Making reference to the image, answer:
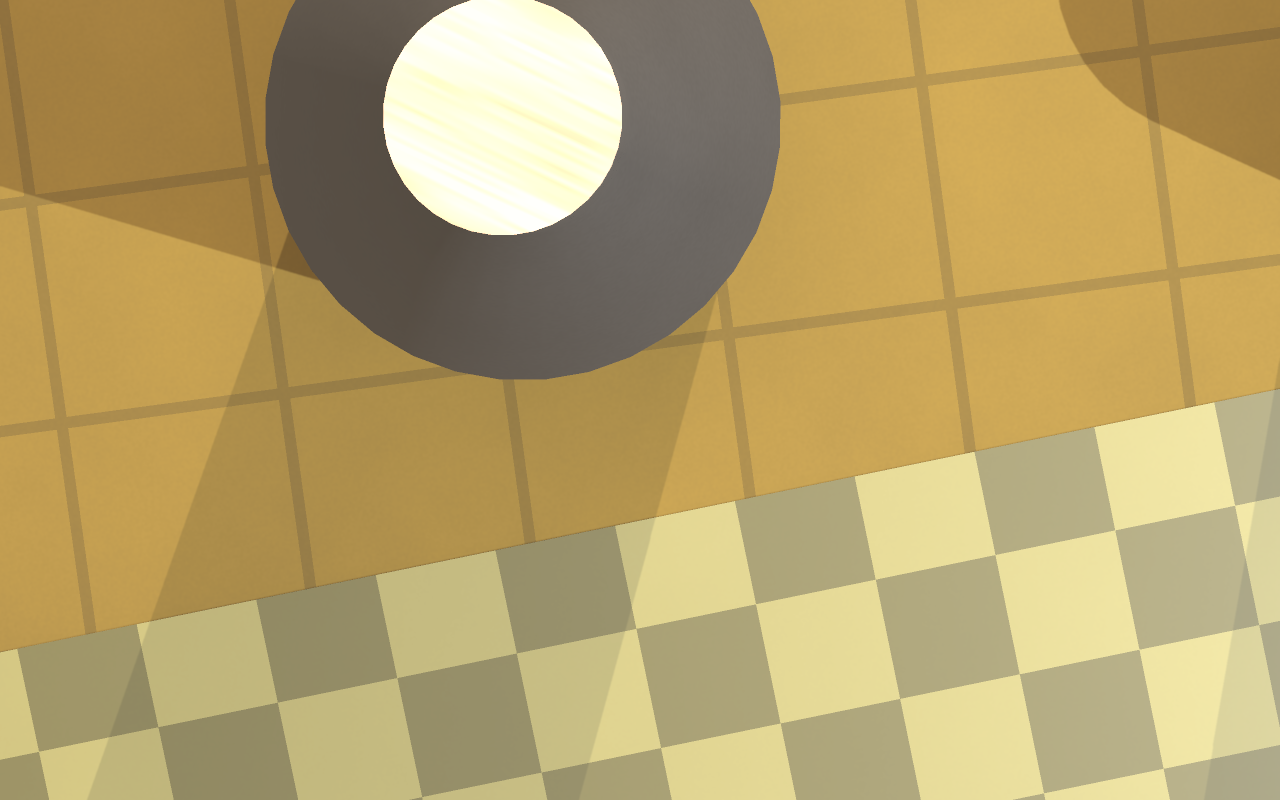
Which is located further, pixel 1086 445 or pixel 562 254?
pixel 1086 445

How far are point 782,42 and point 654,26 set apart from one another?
22.1cm

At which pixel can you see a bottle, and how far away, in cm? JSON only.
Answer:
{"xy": [519, 162], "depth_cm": 66.8}

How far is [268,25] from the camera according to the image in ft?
3.176

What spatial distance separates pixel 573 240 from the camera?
2.423 ft

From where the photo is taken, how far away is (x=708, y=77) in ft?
2.490

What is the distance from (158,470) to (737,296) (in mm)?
110

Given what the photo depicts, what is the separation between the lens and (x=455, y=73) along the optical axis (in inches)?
26.29

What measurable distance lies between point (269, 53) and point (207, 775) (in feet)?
0.434

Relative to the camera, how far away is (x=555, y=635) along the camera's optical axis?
973mm

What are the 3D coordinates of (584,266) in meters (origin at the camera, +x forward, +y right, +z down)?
(0.748, -0.008, -0.019)

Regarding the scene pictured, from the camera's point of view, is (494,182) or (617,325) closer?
(494,182)

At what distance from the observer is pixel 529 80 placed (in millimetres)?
668

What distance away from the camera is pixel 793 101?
96.9 centimetres

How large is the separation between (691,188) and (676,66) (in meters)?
0.018

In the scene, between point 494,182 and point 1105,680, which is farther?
point 1105,680

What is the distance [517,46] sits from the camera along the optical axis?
66.8 cm

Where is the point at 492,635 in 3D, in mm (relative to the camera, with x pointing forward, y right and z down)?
(973, -27, 43)
